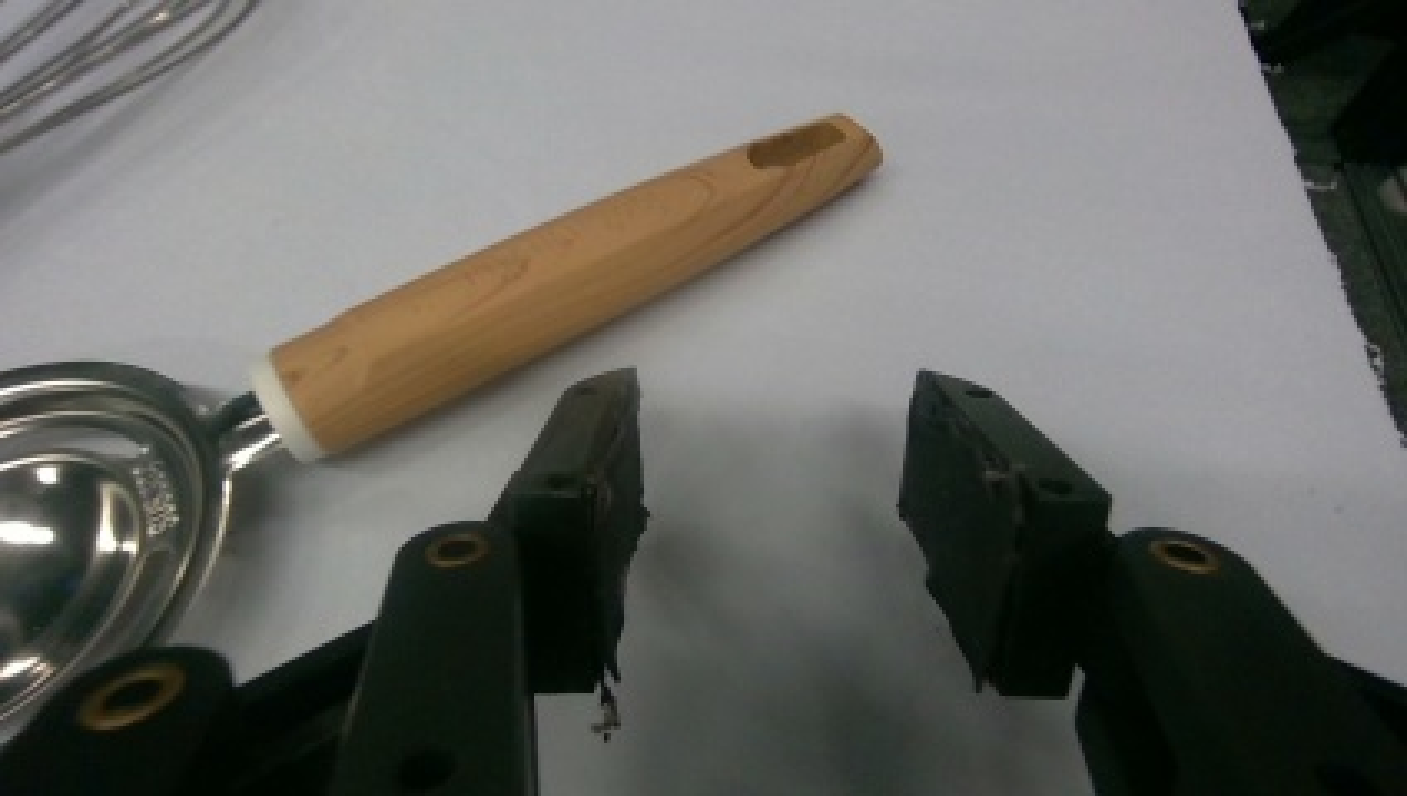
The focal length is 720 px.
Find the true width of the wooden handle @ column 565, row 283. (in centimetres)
2.1 cm
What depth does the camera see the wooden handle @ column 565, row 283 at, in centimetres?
13.0 cm
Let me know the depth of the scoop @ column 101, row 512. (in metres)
0.114 m
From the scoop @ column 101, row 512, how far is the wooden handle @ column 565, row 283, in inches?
3.3 in
